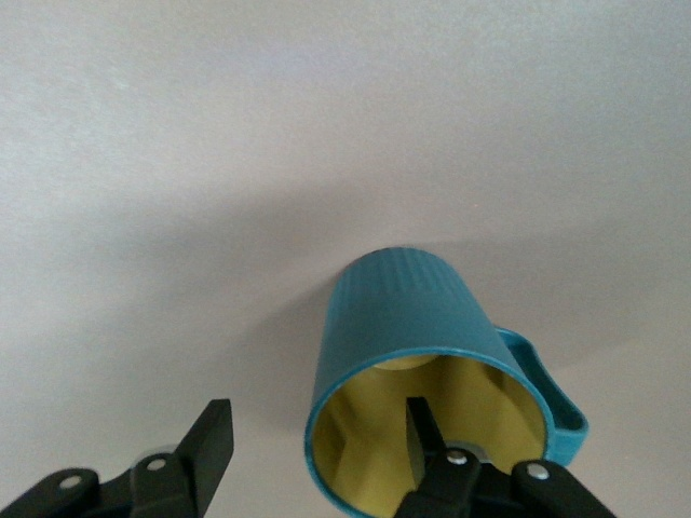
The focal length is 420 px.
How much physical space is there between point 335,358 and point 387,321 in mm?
22

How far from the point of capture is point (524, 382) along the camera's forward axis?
0.13 metres

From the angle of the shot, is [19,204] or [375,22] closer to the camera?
[375,22]

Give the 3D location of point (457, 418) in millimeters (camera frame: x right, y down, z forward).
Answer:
(48, 70, 184)

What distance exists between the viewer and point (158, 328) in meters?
0.23

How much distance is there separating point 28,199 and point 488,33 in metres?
0.22

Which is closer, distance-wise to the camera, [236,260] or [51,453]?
[236,260]

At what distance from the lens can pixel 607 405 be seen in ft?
0.79

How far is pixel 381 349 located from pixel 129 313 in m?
0.16

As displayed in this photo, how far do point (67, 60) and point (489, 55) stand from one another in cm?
17.9

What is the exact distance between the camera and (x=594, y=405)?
23.8 centimetres

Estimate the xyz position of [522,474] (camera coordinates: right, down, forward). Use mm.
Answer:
(43, 53, 103)

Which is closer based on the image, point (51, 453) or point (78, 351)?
point (78, 351)

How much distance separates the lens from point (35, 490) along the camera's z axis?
0.10m

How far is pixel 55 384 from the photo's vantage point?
0.24 meters

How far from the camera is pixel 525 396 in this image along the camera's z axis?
0.15 meters

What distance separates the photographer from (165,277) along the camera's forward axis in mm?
213

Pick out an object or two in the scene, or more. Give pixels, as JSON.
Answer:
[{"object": "ribbed teal cup", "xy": [427, 372]}]
